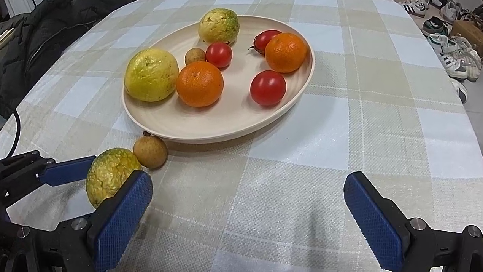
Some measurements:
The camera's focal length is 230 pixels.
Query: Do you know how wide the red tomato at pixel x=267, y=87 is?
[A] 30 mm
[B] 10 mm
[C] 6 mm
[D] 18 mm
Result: A
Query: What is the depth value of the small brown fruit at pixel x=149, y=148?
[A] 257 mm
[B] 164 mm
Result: B
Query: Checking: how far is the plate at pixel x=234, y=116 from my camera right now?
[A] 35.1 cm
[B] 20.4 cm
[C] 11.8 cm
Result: B
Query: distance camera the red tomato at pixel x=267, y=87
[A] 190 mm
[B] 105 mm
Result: A
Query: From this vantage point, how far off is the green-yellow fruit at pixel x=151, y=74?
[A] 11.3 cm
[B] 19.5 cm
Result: B
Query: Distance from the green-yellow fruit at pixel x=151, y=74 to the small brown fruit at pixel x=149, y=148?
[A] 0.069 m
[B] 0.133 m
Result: A
